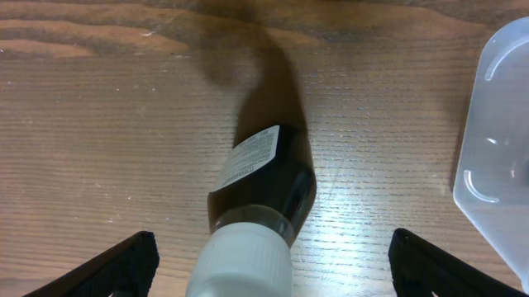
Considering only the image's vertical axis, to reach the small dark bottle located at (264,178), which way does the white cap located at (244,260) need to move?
up

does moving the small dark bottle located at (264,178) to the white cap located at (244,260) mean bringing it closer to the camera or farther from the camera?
closer

